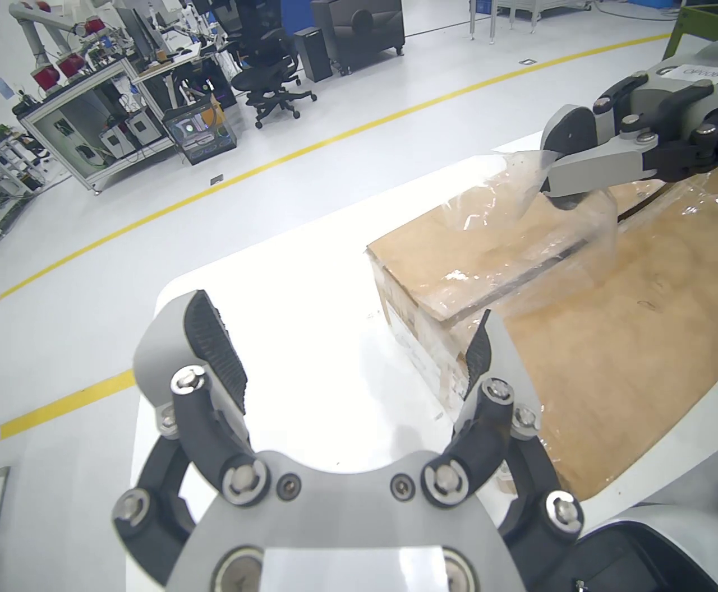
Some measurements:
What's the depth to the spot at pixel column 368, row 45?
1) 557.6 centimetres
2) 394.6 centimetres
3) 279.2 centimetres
3) 279.2 centimetres

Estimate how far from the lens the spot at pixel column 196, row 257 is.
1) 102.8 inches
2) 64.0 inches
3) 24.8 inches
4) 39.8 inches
2) 64.0 inches

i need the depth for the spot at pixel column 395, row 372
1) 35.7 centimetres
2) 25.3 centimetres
1) 35.7 centimetres

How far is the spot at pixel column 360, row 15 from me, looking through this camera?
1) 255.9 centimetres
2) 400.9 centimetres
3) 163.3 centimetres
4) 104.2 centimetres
1) 255.9 centimetres

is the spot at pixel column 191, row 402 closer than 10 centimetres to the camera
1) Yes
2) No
1) Yes

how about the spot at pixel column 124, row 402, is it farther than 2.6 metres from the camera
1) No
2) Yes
1) No

